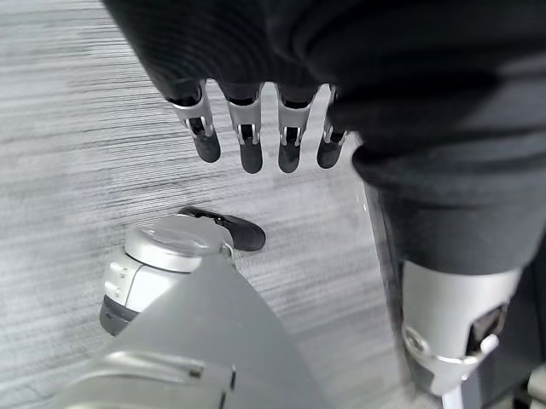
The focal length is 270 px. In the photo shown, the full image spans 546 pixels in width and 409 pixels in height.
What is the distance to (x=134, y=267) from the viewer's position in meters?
0.207

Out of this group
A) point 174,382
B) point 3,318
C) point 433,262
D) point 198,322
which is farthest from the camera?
point 3,318

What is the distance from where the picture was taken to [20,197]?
0.463 meters

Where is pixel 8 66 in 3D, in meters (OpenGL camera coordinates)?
(-0.470, 0.266, -0.455)

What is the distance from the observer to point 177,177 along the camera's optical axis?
525mm

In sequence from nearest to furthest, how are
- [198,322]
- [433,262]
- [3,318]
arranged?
[433,262], [198,322], [3,318]

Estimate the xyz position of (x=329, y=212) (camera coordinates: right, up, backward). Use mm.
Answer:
(117, 17, -612)

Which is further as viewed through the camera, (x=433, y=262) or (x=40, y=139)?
(x=40, y=139)

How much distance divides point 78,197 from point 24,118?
0.160m

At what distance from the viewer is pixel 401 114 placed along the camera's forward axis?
0.053 m

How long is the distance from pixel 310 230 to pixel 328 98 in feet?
0.977

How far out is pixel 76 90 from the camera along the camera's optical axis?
0.481 metres

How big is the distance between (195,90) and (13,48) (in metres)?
0.596

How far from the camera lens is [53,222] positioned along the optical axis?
476 millimetres

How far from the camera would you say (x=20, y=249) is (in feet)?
1.526

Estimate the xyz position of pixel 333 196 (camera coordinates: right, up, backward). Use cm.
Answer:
(12.5, 5.4, -61.4)

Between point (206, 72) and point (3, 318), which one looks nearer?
point (206, 72)

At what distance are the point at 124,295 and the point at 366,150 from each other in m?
0.214

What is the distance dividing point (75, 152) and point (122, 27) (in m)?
0.530

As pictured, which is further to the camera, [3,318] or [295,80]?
[3,318]

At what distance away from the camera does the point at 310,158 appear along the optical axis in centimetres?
59.5

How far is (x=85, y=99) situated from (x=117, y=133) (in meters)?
0.078

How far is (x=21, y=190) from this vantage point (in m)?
0.462
